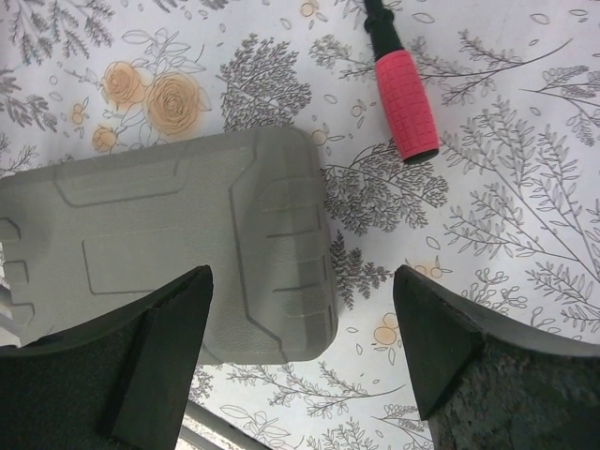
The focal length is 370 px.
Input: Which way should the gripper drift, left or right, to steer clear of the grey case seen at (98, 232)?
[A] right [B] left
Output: [A] right
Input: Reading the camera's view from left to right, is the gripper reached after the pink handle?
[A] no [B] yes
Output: [A] no
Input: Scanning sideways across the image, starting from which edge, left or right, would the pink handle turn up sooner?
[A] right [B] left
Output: [A] right
